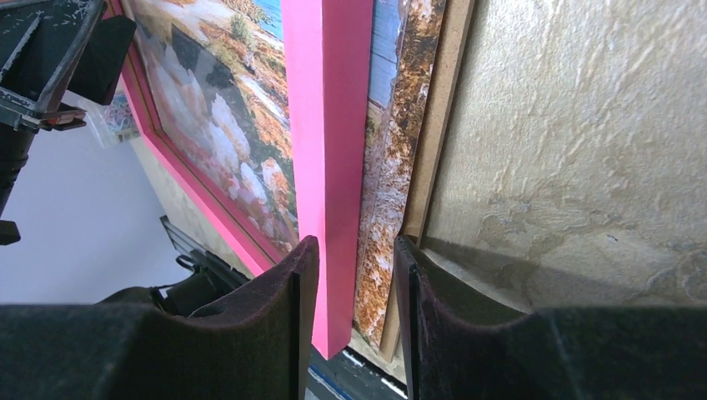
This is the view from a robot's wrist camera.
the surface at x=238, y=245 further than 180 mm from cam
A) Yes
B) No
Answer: A
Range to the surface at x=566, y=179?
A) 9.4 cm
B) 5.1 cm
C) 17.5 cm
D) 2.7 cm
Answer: A
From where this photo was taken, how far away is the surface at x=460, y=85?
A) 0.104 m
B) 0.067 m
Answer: A
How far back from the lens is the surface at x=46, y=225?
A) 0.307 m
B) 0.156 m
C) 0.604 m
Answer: C
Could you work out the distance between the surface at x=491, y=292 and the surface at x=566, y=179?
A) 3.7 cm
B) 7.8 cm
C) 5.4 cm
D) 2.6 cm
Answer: C
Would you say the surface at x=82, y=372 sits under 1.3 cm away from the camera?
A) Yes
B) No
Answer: B
